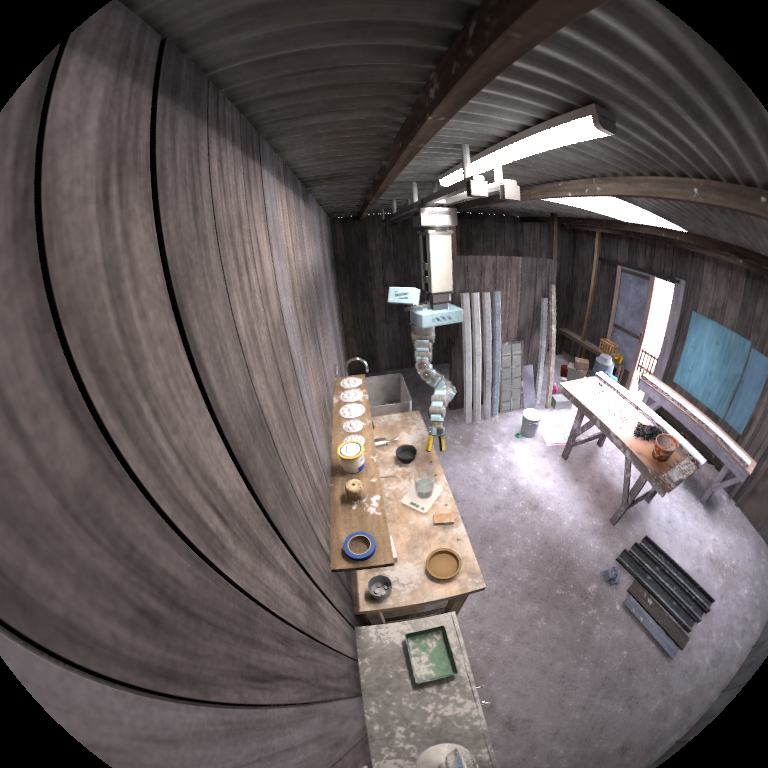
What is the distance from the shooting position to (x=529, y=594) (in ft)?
5.044

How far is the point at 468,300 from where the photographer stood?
299.2 cm

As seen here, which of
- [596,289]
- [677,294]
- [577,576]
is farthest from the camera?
[596,289]

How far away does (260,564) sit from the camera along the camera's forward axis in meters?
0.366

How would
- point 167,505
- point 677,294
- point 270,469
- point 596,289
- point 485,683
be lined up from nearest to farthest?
point 167,505
point 270,469
point 485,683
point 677,294
point 596,289

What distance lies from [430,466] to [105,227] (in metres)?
1.842

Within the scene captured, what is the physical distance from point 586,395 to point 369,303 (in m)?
3.296

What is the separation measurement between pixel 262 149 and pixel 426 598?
176.0cm

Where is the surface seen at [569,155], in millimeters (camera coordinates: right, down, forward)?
(731, -901, 685)

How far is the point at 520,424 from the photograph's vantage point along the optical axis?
3330 millimetres

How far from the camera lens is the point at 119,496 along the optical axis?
5.65 inches

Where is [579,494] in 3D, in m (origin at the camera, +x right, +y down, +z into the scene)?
(1.978, 1.118, 2.243)

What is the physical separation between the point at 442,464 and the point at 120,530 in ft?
9.832

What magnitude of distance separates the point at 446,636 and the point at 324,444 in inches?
39.64

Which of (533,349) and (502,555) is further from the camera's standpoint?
(533,349)

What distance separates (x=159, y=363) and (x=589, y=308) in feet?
17.519

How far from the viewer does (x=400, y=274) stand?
4142mm

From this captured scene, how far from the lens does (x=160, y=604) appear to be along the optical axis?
0.456ft

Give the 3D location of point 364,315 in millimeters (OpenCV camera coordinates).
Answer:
(-309, -1085, 4396)

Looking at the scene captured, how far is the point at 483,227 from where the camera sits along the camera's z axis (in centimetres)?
387.7

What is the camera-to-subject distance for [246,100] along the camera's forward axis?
33.6 centimetres

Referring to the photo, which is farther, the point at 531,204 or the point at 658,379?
the point at 658,379

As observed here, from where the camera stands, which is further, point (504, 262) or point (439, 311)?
point (504, 262)
